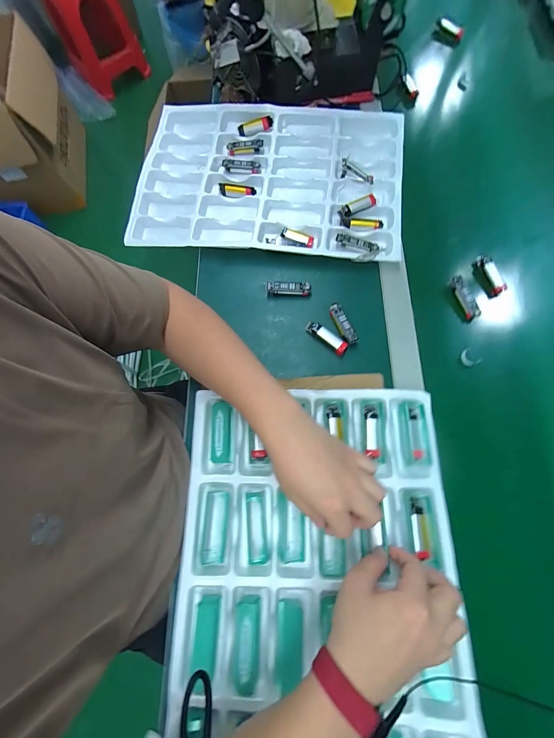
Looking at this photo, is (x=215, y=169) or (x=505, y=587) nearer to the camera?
(x=505, y=587)

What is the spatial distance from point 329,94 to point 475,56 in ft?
2.273

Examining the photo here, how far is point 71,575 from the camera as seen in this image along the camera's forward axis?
224 millimetres

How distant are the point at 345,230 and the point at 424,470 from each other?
1.245 feet

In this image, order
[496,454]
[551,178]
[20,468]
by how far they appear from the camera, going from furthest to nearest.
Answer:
[551,178] > [496,454] > [20,468]

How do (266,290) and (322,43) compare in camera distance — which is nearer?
(266,290)

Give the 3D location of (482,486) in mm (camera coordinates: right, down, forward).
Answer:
(350, 201, 508)

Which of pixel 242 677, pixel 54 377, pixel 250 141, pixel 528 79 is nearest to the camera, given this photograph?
pixel 54 377

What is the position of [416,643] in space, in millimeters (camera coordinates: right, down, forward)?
(120, 236, 252)

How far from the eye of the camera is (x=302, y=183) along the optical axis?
0.541 meters

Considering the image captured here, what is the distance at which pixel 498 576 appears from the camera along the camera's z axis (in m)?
0.448

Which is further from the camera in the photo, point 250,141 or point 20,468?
point 250,141

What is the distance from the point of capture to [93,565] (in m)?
0.247

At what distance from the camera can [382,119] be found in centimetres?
55.7

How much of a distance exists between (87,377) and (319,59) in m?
0.707

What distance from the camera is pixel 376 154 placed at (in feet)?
1.810

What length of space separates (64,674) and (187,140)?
791 mm

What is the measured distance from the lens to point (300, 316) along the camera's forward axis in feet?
1.542

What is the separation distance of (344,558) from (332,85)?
0.822 m

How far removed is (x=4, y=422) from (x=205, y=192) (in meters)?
0.489

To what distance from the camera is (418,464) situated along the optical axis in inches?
14.85

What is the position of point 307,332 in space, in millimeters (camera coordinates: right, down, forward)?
(47, -56, 455)

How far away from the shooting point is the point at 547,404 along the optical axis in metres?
0.504
